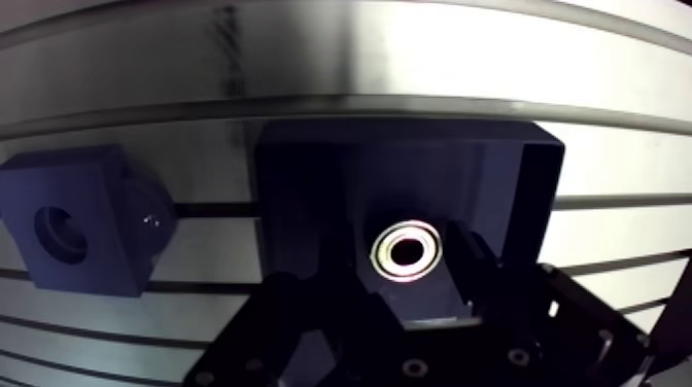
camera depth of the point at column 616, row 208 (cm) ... 19
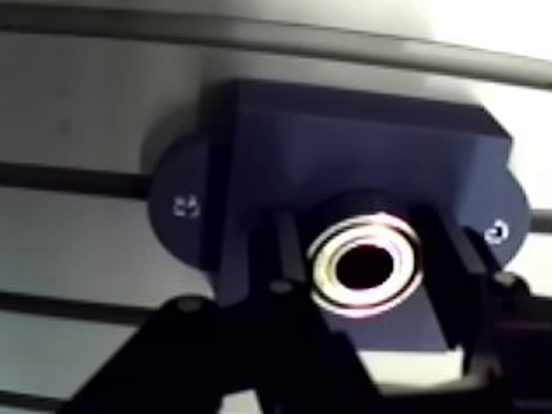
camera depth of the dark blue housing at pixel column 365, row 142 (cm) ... 17
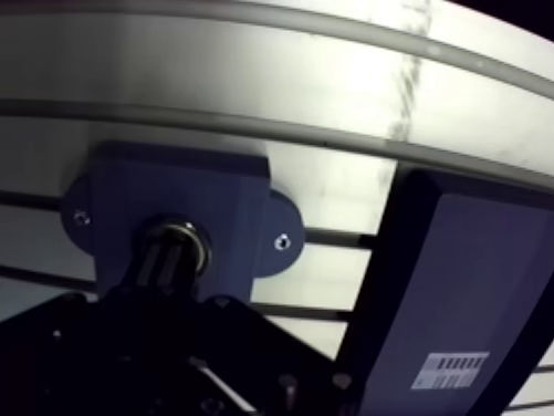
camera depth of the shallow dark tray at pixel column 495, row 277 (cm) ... 22
